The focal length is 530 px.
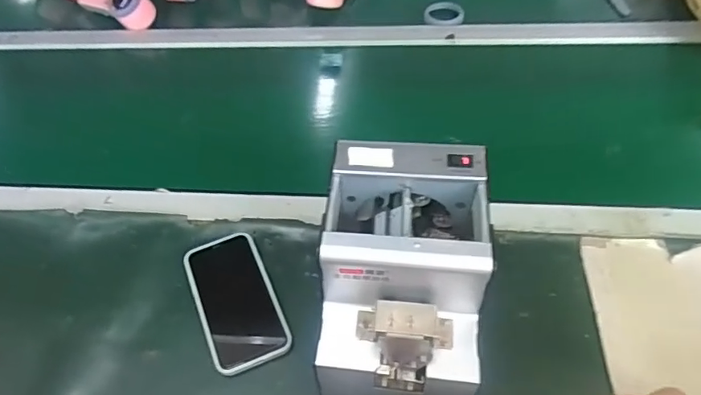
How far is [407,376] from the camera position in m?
0.404

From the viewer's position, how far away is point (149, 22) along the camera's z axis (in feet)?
2.897

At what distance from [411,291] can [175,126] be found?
107.2cm

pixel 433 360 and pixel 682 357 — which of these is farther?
pixel 682 357

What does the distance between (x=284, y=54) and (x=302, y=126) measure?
0.204 m

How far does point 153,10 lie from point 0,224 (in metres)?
0.454

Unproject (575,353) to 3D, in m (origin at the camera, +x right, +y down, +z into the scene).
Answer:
(0.200, 0.140, 0.486)

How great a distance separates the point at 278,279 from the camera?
20.77 inches

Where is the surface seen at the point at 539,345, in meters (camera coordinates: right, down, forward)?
(0.170, 0.135, 0.494)

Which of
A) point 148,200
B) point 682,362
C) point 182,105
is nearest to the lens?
point 682,362

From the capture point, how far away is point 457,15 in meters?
0.851

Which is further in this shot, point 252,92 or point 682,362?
point 252,92

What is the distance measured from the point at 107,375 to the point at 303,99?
1045 mm

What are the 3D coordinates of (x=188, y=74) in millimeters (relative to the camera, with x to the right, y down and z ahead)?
(-390, -294, 1252)

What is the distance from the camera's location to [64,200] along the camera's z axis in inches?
23.86

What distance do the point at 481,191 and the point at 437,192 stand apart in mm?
37

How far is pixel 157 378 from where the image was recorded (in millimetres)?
470

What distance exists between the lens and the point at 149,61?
125.4 cm

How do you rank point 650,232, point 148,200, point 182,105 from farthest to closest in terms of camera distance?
1. point 182,105
2. point 148,200
3. point 650,232

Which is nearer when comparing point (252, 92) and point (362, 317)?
point (362, 317)

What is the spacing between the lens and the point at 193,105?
1.307 metres

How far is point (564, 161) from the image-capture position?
0.944 meters

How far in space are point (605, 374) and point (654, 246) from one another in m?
0.153
